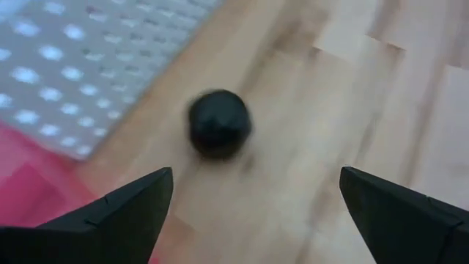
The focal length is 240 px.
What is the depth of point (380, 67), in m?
0.25
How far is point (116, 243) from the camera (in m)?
0.07
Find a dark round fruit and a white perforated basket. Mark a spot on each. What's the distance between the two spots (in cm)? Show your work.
Dark round fruit: pixel (220, 127), depth ~ 18.0 cm
White perforated basket: pixel (86, 50), depth ~ 16.7 cm
Difference in the image plane ~ 10.9 cm
Depth difference = 18.0 - 16.7 = 1.3 cm
Straight-line distance = sqrt(difference in the image plane**2 + depth difference**2) = sqrt(10.9**2 + 1.3**2) = 11.0 cm
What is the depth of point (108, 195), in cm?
7.5
